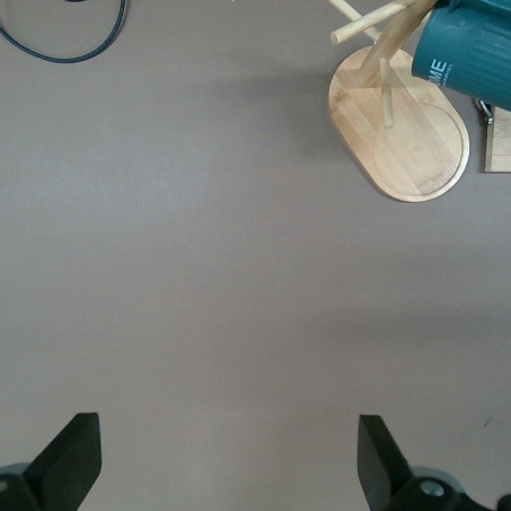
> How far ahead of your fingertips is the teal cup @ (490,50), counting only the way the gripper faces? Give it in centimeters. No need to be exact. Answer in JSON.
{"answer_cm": 19}
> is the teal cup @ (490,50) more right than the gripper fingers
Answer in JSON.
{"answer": true}
